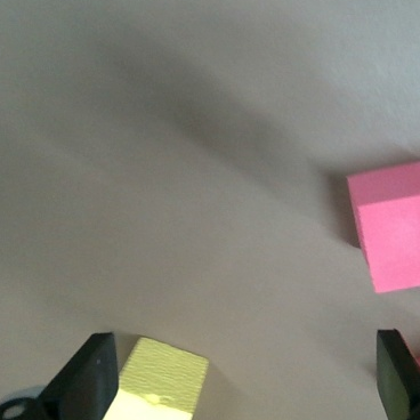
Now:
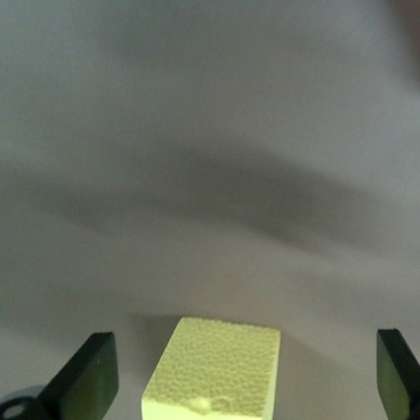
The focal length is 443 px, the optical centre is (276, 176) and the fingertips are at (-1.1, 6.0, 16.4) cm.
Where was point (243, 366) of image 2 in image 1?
[182, 379]
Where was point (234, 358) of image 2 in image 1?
[176, 373]
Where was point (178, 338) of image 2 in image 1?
[139, 351]
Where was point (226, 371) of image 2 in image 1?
[170, 380]
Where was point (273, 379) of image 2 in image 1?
[200, 391]
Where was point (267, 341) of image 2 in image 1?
[199, 366]
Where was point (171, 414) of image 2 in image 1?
[133, 401]
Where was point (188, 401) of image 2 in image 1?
[145, 395]
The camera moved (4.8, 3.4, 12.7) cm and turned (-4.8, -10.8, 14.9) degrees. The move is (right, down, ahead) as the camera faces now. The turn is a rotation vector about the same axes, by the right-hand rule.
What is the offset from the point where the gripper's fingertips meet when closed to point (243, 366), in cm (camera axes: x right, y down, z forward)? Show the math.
Match in image 1: (182, 379)
Lens distortion: small
With the camera's turn undone = (182, 379) rotated by (4.8, 10.8, -14.9) degrees = (316, 340)
Shift in x = 316 - 243 = 73 px
Pixels from centre = 316 - 276 = 40 px
Depth = (focal length * move right - pixels from centre * move ahead) / shift = (443 * 4.8 - 40 * 12.7) / 73 = (2126.4 - 508) / 73 = 1618.4 / 73 = 22.2 cm
Right of the camera = (x - centre x) * depth / focal length = (243 - 276) * 22.2 / 443 = -1.7 cm
Down from the camera = (y - centre y) * depth / focal length = (366 - 176) * 22.2 / 443 = 9.5 cm
From the fingertips = (right, down, depth) - fingertips = (-1.7, 9.5, 22.2) - (-1.1, 6.0, 16.4) = (-0.6, 3.5, 5.8) cm
Between the fingers? no
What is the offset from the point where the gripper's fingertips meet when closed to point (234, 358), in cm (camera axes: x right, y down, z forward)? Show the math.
Match in image 1: (176, 373)
Lens distortion: small
With the camera's turn undone = (176, 373) rotated by (4.8, 10.8, -14.9) degrees = (309, 335)
Shift in x = 309 - 234 = 75 px
Pixels from centre = 309 - 276 = 33 px
Depth = (focal length * move right - pixels from centre * move ahead) / shift = (443 * 4.8 - 33 * 12.7) / 75 = (2126.4 - 419.1) / 75 = 1707.3 / 75 = 22.8 cm
Right of the camera = (x - centre x) * depth / focal length = (234 - 276) * 22.8 / 443 = -2.2 cm
Down from the camera = (y - centre y) * depth / focal length = (358 - 176) * 22.8 / 443 = 9.4 cm
From the fingertips = (right, down, depth) - fingertips = (-2.2, 9.4, 22.8) - (-1.1, 6.0, 16.4) = (-1.1, 3.4, 6.4) cm
Between the fingers? no
